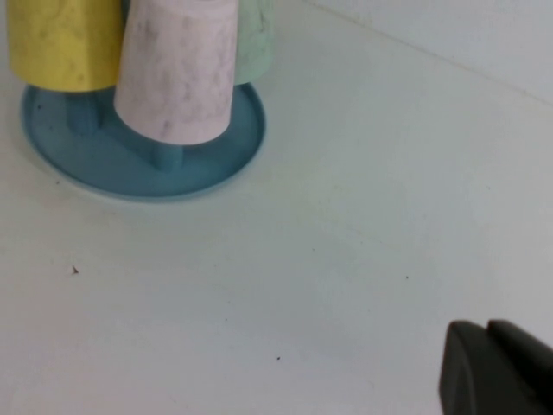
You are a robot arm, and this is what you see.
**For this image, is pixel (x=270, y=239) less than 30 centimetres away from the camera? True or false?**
false

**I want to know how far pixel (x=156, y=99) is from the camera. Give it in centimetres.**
31.8 centimetres

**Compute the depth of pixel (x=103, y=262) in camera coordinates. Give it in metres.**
0.344 metres

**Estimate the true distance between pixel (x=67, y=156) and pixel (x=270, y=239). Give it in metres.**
0.163 metres

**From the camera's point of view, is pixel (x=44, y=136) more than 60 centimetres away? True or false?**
false

